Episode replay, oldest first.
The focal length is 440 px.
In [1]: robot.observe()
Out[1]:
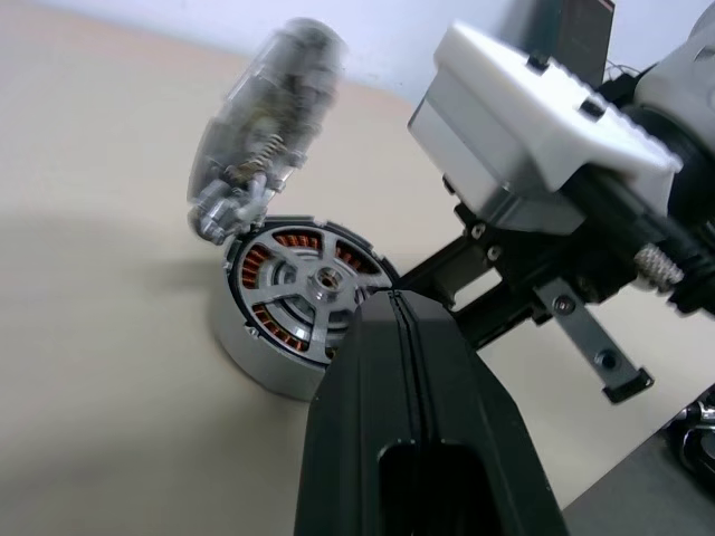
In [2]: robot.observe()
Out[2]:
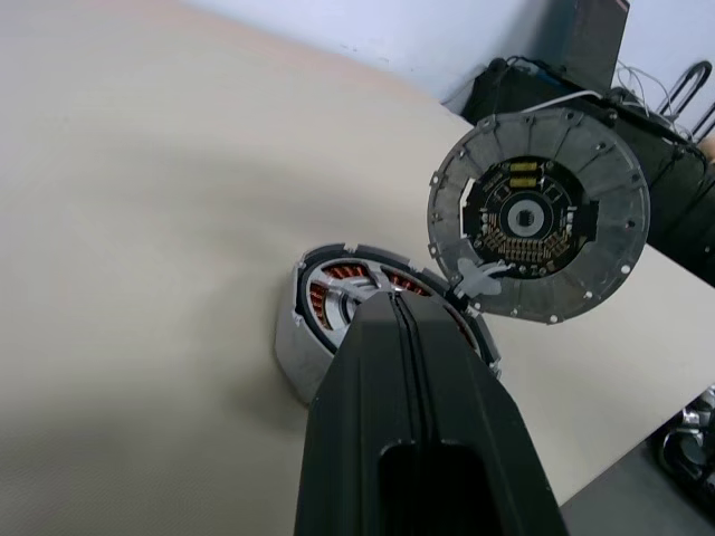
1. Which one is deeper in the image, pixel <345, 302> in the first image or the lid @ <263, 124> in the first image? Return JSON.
{"estimate": "pixel <345, 302> in the first image"}
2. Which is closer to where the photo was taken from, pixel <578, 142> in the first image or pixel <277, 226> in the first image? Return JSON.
{"estimate": "pixel <578, 142> in the first image"}
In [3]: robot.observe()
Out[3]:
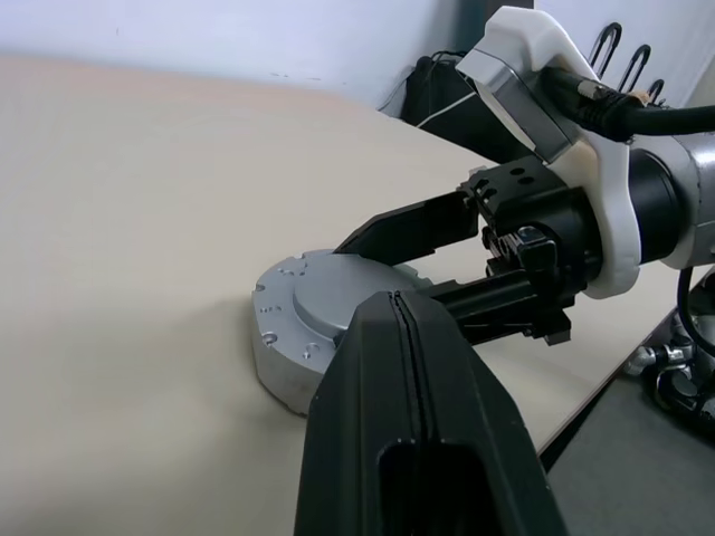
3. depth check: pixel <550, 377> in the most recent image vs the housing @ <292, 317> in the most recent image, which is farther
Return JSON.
{"estimate": "pixel <550, 377> in the most recent image"}
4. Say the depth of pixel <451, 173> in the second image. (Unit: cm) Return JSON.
{"estimate_cm": 17.3}
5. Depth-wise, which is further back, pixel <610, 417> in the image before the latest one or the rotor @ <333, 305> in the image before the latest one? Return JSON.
{"estimate": "pixel <610, 417> in the image before the latest one"}
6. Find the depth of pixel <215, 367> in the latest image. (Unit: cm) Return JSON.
{"estimate_cm": 19.1}
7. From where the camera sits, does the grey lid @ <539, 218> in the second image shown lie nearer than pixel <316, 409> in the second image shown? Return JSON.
{"estimate": false}
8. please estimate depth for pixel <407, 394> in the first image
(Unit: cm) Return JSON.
{"estimate_cm": 6.2}
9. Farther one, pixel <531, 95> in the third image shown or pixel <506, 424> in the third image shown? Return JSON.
{"estimate": "pixel <531, 95> in the third image shown"}
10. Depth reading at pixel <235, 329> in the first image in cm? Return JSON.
{"estimate_cm": 17.5}
